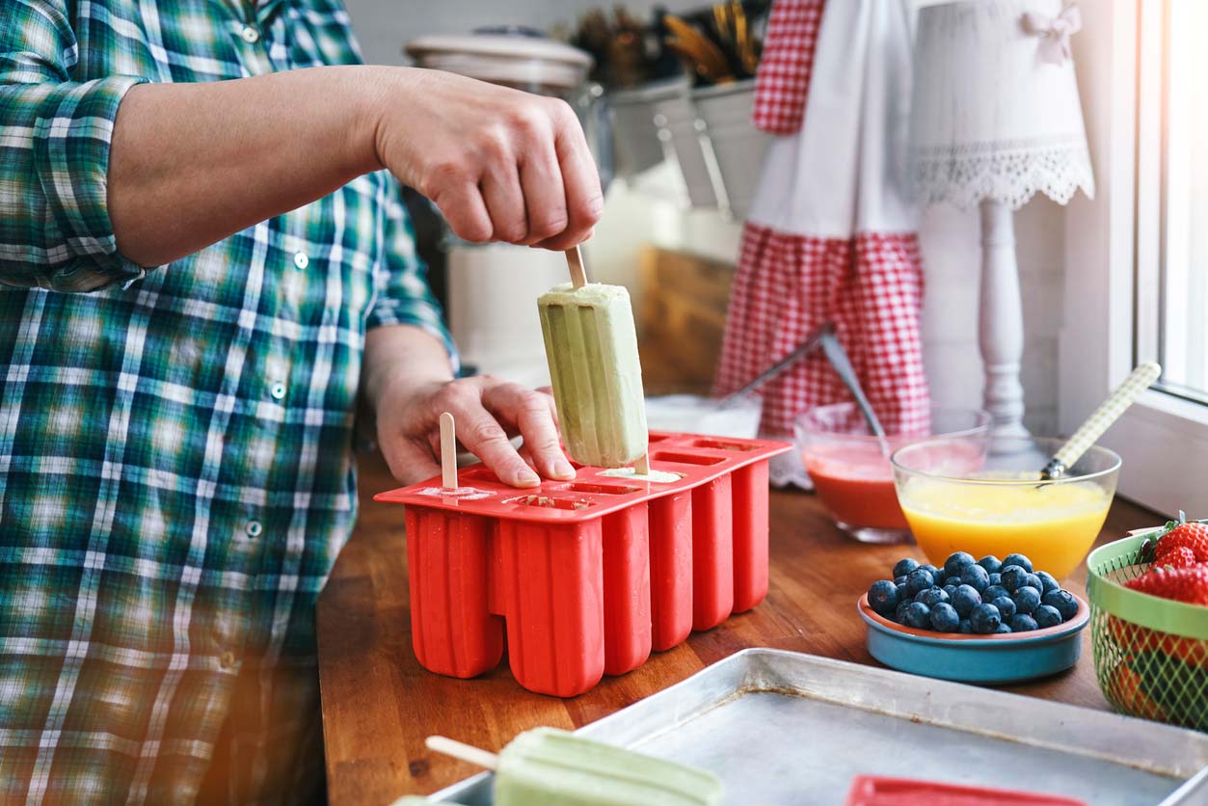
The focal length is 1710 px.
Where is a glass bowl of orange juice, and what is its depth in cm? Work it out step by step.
Position in the image: (1006, 501)
Opposite edges: (898, 495), (1108, 506)
Size in pixels = sqrt((1108 - 898)^2 + (506 - 495)^2) = 210 px
Actual size: about 12.6 cm
Depth = focal length * actual size / size in pixels = 1710 * 12.6 / 210 = 102.6 cm
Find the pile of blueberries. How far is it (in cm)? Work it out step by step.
Position in the image: (973, 595)
Opposite edges: (869, 592), (1077, 600)
Size in pixels = sqrt((1077 - 869)^2 + (600 - 592)^2) = 208 px
Actual size: about 11.0 cm
Depth = focal length * actual size / size in pixels = 1710 * 11.0 / 208 = 90.4 cm
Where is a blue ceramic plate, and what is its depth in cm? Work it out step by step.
Position in the image: (977, 650)
Opposite edges: (870, 648), (1080, 653)
Size in pixels = sqrt((1080 - 870)^2 + (653 - 648)^2) = 210 px
Actual size: about 10.9 cm
Depth = focal length * actual size / size in pixels = 1710 * 10.9 / 210 = 88.8 cm
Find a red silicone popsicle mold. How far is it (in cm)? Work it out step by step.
Position in the image: (586, 563)
Opposite edges: (412, 606), (767, 520)
Size in pixels = sqrt((767 - 412)^2 + (606 - 520)^2) = 365 px
Actual size: about 19.4 cm
Depth = focal length * actual size / size in pixels = 1710 * 19.4 / 365 = 90.9 cm
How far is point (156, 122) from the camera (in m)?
0.875
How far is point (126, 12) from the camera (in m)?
1.045
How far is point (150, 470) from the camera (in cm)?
107.9
